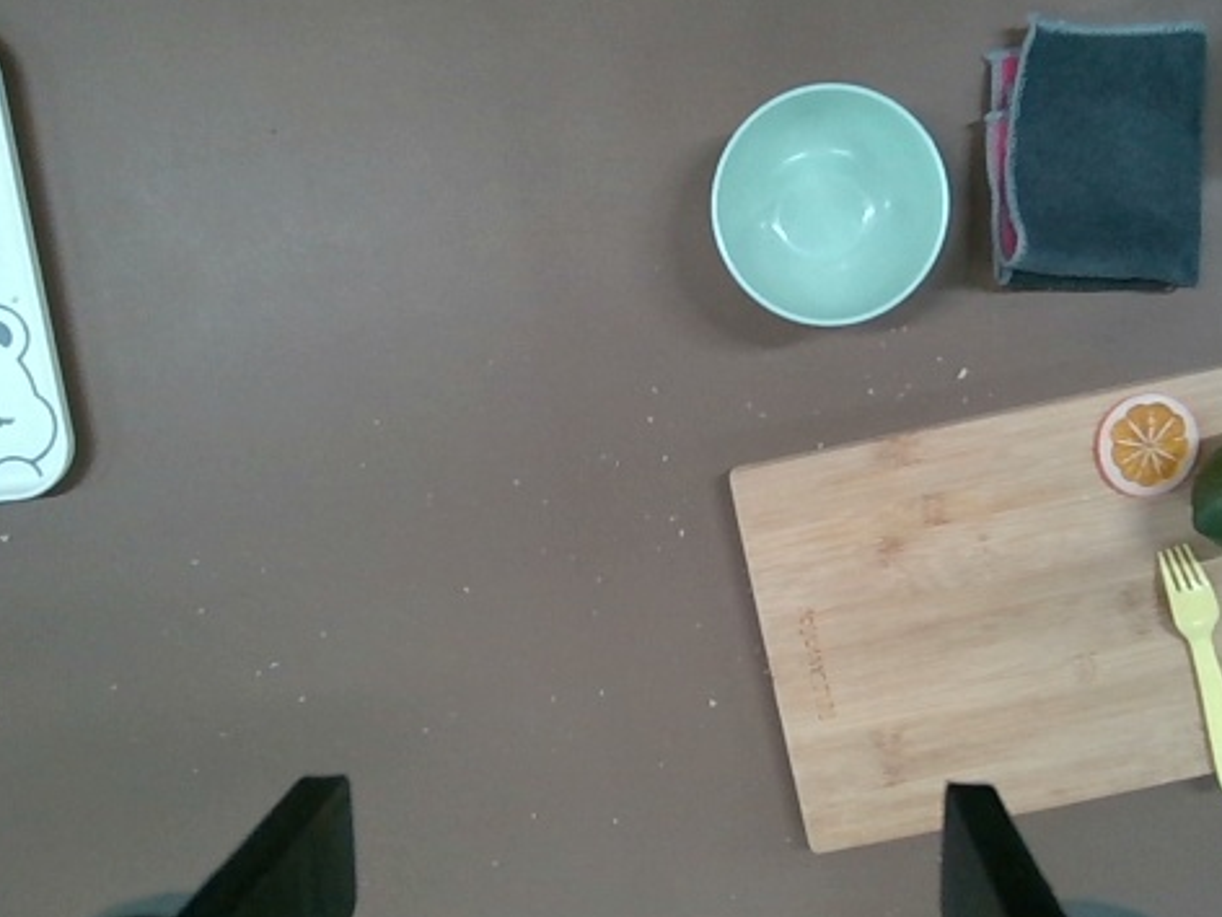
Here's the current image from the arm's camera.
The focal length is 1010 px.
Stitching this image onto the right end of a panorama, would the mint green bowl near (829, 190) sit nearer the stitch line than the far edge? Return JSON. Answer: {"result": "no"}
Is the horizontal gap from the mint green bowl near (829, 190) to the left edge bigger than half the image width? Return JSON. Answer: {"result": "yes"}
